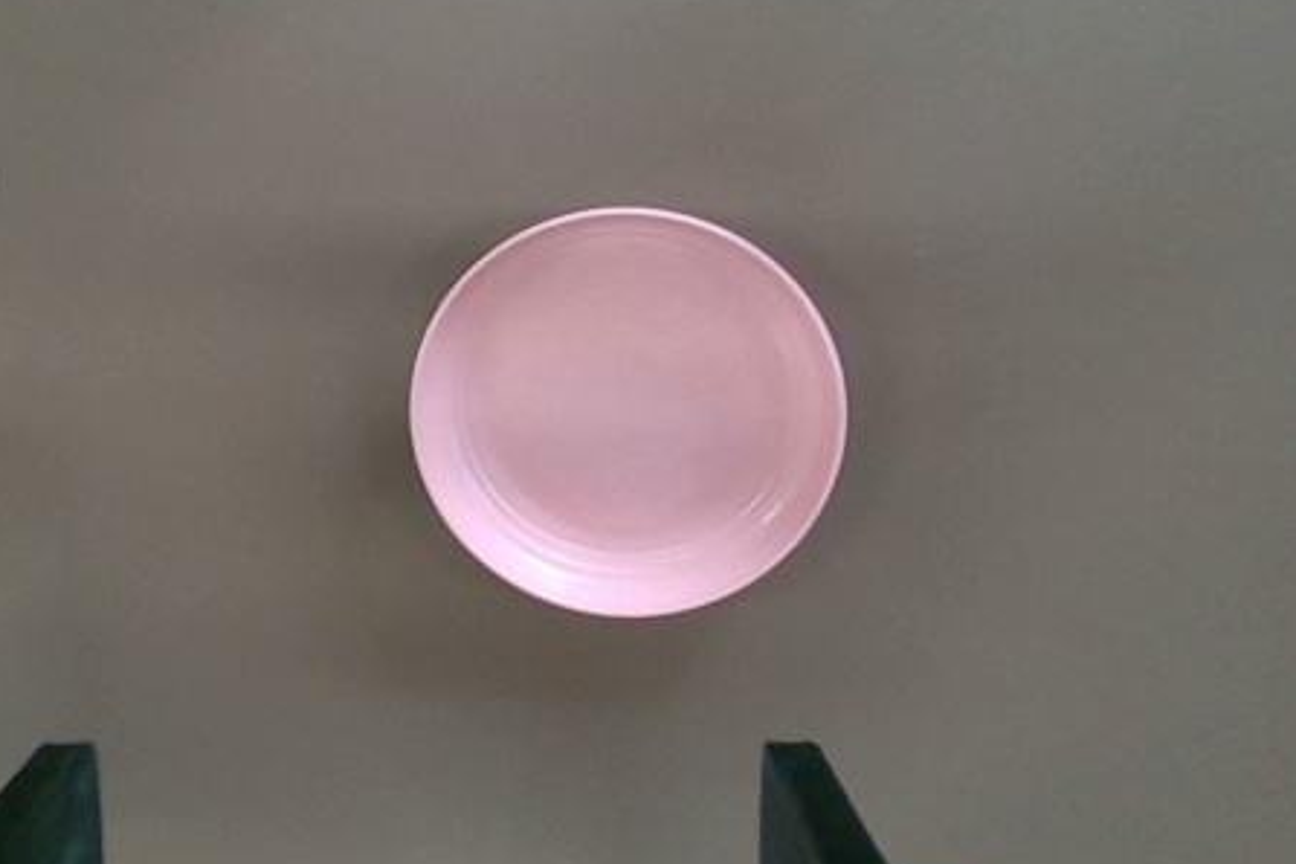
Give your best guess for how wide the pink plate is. 199 millimetres
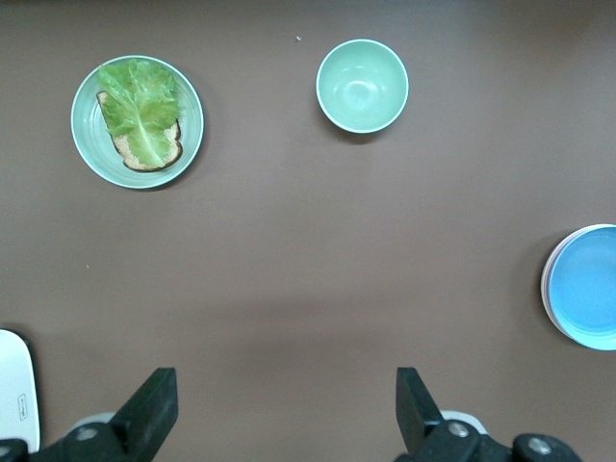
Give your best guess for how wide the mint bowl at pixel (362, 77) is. 138 millimetres
